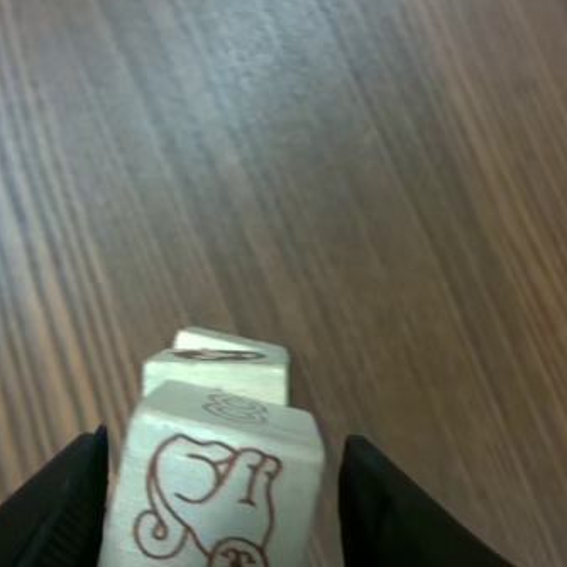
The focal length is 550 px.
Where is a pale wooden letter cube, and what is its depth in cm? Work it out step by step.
Position in the image: (215, 498)
Edge pixels: (120, 470), (314, 509)
Apparent size = sqrt((314 - 120)^2 + (509 - 470)^2) = 198 px
Physical size: about 3.0 cm
Depth = focal length * physical size / apparent size = 550 * 3.0 / 198 = 8.3 cm
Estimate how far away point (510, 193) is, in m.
0.17
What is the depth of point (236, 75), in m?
0.18
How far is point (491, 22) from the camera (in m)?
0.17
